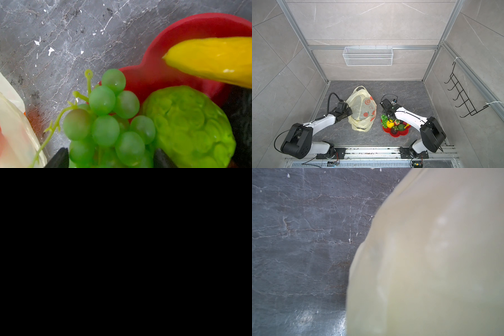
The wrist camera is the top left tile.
<question>Do we move right or left to line up with the red flower-shaped plate seen at (200, 25)?</question>
<answer>right</answer>
<question>Looking at the image, is the banana seen at (242, 63) situated on the gripper's left or right?</question>
<answer>right</answer>
<question>depth of the red flower-shaped plate seen at (200, 25)
Report lengths in centimeters. A rough figure will do.</question>
<answer>11</answer>
<question>Depth of the bumpy green fruit seen at (189, 133) from the viewer in centimeters? A rough figure will do.</question>
<answer>9</answer>
<question>how to center the jaws on the bumpy green fruit seen at (189, 133)? left or right, up or down, how much
Report lengths in centimeters. A rough figure will do.</question>
<answer>right 5 / up 1</answer>
